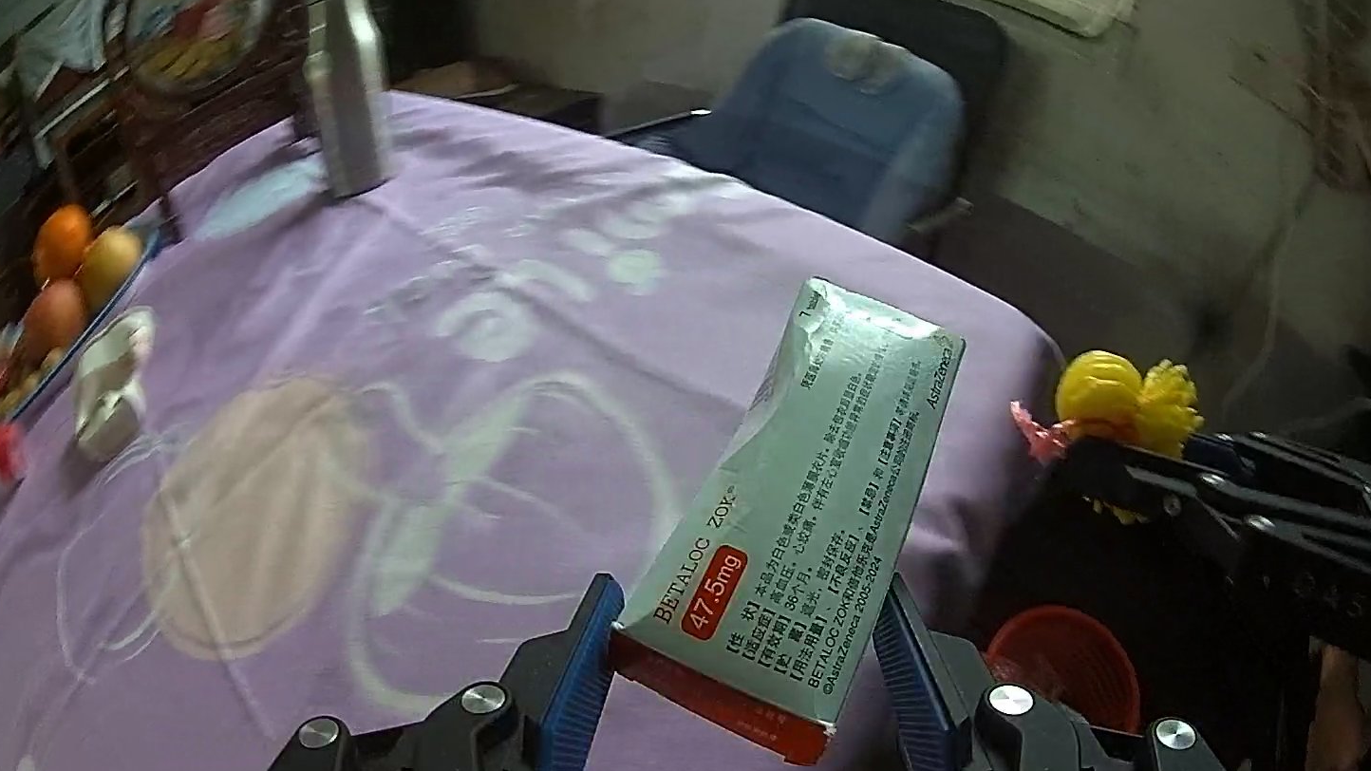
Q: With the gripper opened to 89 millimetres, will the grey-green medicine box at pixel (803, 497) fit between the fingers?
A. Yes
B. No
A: A. Yes
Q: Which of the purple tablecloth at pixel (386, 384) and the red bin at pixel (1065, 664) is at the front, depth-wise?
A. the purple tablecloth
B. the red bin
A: A. the purple tablecloth
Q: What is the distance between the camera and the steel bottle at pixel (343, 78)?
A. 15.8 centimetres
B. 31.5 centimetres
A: B. 31.5 centimetres
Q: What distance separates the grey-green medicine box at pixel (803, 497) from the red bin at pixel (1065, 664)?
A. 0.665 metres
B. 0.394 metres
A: A. 0.665 metres
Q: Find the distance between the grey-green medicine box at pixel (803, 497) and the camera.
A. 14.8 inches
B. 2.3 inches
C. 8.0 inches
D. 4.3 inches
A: D. 4.3 inches
